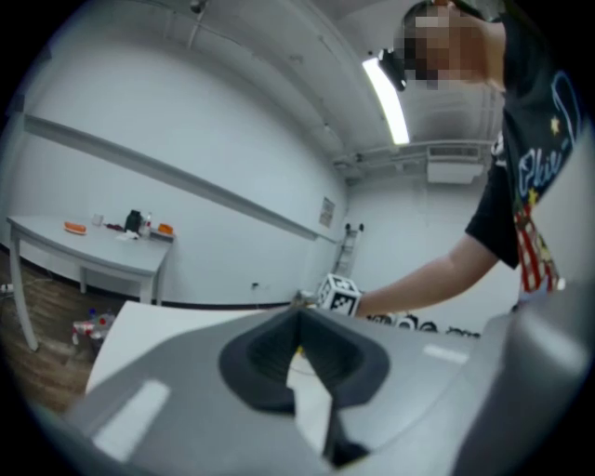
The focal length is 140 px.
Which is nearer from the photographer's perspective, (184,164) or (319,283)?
(184,164)

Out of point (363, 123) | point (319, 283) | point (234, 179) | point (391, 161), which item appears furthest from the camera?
point (319, 283)

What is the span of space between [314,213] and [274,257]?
108.2cm

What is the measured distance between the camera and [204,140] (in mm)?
1149

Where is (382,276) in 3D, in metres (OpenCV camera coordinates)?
(1.555, 0.738, 2.348)

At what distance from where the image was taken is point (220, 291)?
5.228 feet

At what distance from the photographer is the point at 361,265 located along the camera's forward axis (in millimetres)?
2680

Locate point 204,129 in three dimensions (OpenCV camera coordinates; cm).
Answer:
(-102.5, -116.0, 111.2)

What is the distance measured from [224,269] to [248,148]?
60.56 inches

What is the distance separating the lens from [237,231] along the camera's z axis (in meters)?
1.678

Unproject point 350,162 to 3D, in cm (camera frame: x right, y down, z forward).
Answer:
(104.3, -152.1, 254.6)

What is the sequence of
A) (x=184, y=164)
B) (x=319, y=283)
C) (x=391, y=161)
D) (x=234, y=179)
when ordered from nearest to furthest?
(x=184, y=164) → (x=234, y=179) → (x=391, y=161) → (x=319, y=283)

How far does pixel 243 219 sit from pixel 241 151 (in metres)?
0.852

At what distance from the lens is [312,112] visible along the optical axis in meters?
1.723

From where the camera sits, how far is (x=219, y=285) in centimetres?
158.0

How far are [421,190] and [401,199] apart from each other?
461mm

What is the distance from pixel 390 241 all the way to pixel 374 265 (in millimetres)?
567

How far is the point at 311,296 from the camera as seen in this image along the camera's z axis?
207.5 centimetres

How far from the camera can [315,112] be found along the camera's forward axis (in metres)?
1.641

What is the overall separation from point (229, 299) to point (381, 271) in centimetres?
259.9

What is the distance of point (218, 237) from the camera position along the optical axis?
1.522m

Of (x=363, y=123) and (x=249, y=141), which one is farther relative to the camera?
(x=363, y=123)

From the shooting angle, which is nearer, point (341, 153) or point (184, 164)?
point (184, 164)
